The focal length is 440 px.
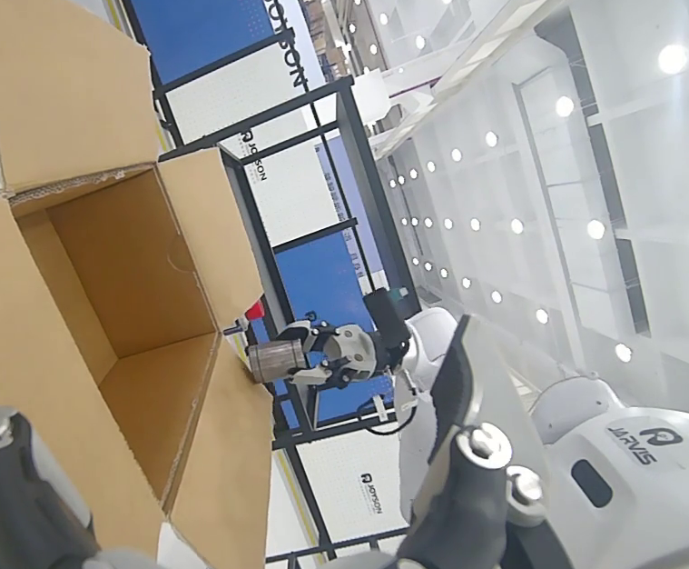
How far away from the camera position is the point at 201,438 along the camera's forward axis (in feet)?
1.155

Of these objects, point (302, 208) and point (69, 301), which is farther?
point (302, 208)

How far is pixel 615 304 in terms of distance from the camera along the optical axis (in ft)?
17.551

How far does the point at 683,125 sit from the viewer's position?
170.01 inches

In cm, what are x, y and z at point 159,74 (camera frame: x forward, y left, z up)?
(312.2, 138.5, 161.1)

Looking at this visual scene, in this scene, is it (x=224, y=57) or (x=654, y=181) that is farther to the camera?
(x=654, y=181)

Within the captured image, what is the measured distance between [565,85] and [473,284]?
2773 millimetres

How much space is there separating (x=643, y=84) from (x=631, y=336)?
101.37 inches

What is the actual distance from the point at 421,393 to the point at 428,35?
6264mm

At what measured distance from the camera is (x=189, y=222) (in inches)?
19.47

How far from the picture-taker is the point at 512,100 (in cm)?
559.3

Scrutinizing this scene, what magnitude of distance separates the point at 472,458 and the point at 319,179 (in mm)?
3365

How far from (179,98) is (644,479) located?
138.16 inches

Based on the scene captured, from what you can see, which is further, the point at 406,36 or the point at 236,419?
the point at 406,36

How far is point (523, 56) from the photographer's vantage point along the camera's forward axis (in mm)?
5318

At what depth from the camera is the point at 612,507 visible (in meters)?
0.437

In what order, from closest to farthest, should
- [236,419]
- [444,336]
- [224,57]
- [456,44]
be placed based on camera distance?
[236,419]
[444,336]
[224,57]
[456,44]

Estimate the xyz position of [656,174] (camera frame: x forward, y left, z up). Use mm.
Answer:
(4620, -2899, 1028)

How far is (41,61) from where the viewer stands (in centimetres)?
23.1

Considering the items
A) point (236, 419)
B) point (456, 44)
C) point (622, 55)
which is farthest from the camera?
point (456, 44)

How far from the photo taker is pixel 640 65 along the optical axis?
445.0cm

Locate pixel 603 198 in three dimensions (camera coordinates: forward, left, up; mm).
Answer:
(5117, -2676, 892)

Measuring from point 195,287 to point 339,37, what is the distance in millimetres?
6532
